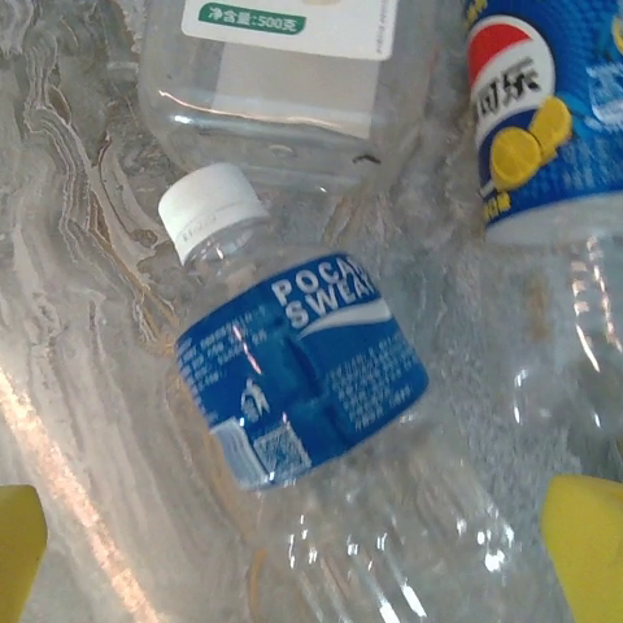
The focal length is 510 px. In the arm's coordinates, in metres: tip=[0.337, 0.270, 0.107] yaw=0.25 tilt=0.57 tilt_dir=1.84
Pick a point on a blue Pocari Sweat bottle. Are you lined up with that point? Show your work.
Blue Pocari Sweat bottle: pixel (304, 375)
Spot straight below the gripper: (294, 474)
Offset right in the picture ≈ 0.003 m
Offset up in the picture ≈ 0.023 m
Picture right, in the arm's axes = (cos(yaw), sin(yaw)) = (cos(0.25), sin(0.25)) = (0.969, 0.247)
Picture up, in the arm's axes = (-sin(yaw), cos(yaw)) = (-0.247, 0.969)
Move = offset right × picture right + offset up × picture up = 0.003 × (0.969, 0.247) + 0.023 × (-0.247, 0.969) = (-0.003, 0.023) m
Target = tip + move = (0.337, 0.270) + (-0.003, 0.023) = (0.334, 0.293) m
Length of the move = √((-0.003)² + 0.023²) = 0.023 m
Lined up (within 0.02 m)? 0.023 ≥ 0.02, so no
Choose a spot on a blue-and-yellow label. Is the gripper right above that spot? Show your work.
Blue-and-yellow label: pixel (578, 94)
Spot straight below the gripper: (294, 474)
Offset right in the picture ≈ 0.076 m
Offset up in the picture ≈ 0.096 m
Picture right, in the arm's axes = (cos(yaw), sin(yaw)) = (cos(0.25), sin(0.25)) = (0.969, 0.247)
Picture up, in the arm's axes = (-sin(yaw), cos(yaw)) = (-0.247, 0.969)
Move = offset right × picture right + offset up × picture up = 0.076 × (0.969, 0.247) + 0.096 × (-0.247, 0.969) = (0.050, 0.112) m
Target = tip + move = (0.337, 0.270) + (0.050, 0.112) = (0.387, 0.382) m
Length of the move = √(0.050² + 0.112²) = 0.123 m
Lined up (within 0.02 m)? 0.123 ≥ 0.02, so no
